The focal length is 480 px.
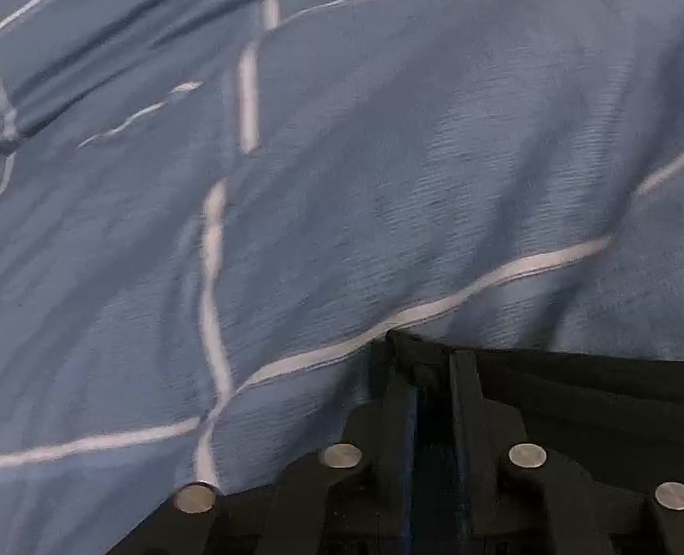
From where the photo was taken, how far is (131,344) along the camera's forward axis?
217 mm

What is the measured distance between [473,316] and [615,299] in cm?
5.5

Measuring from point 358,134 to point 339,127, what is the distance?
0.048ft

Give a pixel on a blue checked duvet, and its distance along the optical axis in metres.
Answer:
(434, 103), 0.217 metres

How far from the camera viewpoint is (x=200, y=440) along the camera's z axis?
0.604ft

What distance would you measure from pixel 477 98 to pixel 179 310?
0.565 ft

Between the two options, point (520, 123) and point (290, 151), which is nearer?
point (520, 123)

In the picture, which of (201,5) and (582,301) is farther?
(201,5)

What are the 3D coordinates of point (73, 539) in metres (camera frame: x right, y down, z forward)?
(-0.142, 0.131, 0.185)

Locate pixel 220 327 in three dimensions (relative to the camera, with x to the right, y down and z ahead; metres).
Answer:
(-0.053, 0.022, 0.204)

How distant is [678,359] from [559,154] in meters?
0.100

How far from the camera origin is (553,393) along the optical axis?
0.422ft

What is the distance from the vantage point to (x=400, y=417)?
0.293ft

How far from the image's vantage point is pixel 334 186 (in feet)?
0.711

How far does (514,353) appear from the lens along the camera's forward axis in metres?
0.141

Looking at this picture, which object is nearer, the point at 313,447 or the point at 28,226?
the point at 313,447

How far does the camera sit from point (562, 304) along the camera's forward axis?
6.45 inches

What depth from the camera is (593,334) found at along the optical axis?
0.154 meters
